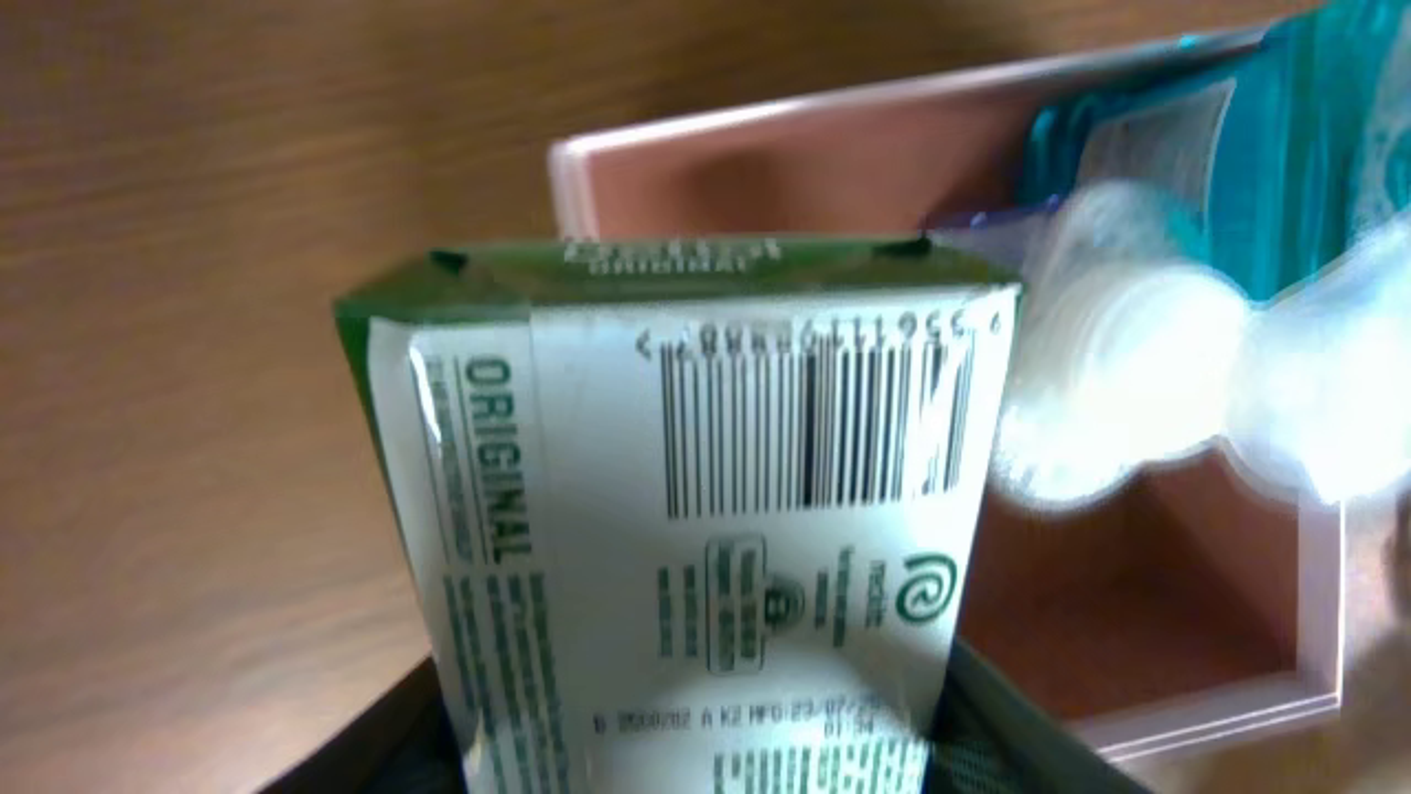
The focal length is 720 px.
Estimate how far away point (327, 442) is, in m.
0.26
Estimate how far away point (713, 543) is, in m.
0.06
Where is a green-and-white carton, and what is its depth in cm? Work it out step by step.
Position in the image: (684, 417)
Edges: (397, 516), (975, 516)
Size in pixels = 975 - 397 = 578 px
True size ~ 4.8 cm
Depth = focal length * true size / size in pixels = 720 * 4.8 / 578 = 6.0 cm
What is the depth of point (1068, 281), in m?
0.16
